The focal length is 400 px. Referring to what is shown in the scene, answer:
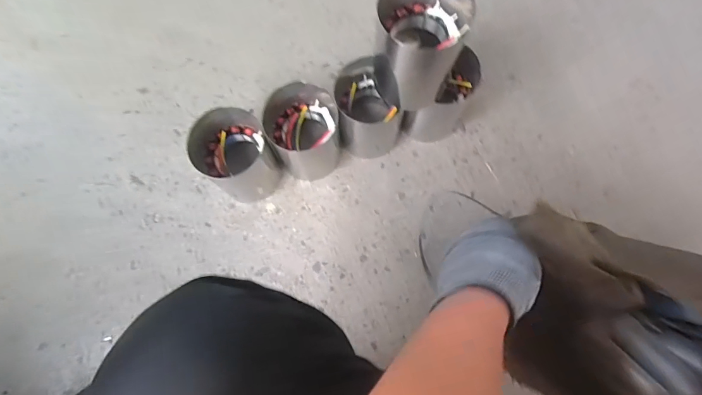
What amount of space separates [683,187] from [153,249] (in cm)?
101.4

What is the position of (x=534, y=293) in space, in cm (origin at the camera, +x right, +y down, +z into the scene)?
(15.9, 8.3, 34.8)

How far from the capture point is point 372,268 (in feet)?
2.39

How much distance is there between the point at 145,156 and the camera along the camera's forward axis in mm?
782

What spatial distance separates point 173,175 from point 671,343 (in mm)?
796

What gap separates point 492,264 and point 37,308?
76.9 centimetres

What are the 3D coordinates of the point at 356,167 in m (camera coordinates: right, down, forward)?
(0.010, -0.058, 0.777)

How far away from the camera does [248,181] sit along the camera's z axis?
0.73 m

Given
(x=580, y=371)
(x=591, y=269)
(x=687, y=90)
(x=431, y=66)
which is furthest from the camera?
(x=687, y=90)

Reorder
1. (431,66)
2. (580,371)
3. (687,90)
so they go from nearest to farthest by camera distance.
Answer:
(580,371)
(431,66)
(687,90)

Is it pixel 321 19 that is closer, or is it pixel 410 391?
pixel 410 391

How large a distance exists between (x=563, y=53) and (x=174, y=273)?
0.88 metres

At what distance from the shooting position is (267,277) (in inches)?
28.51

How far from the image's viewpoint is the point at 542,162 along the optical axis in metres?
0.77

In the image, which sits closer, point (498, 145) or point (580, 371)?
point (580, 371)

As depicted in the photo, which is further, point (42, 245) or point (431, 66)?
point (42, 245)

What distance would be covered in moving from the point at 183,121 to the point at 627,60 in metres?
0.91

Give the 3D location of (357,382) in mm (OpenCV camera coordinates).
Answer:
(4, 130, 283)

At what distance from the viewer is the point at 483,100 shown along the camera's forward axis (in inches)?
31.47

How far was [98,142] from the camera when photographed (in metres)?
0.79

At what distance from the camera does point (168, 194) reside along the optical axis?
2.502 ft

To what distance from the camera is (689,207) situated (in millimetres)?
762

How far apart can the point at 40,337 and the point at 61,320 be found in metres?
0.04
